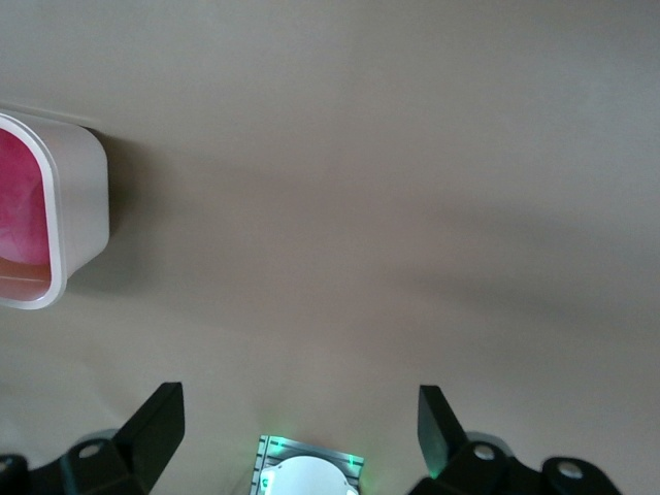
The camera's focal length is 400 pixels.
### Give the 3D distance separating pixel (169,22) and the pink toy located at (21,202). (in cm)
28.9 centimeters

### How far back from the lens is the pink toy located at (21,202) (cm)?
48.9 centimeters

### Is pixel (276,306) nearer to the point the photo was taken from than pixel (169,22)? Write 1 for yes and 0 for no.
0

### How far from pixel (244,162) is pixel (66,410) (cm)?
61.1 centimeters

